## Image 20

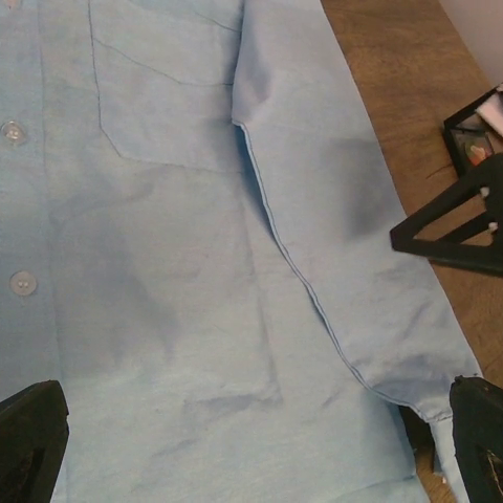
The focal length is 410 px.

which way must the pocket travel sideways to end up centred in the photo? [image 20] Right
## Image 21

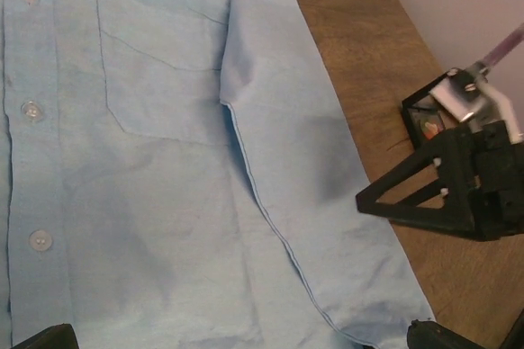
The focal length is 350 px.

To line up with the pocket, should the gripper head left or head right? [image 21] Left
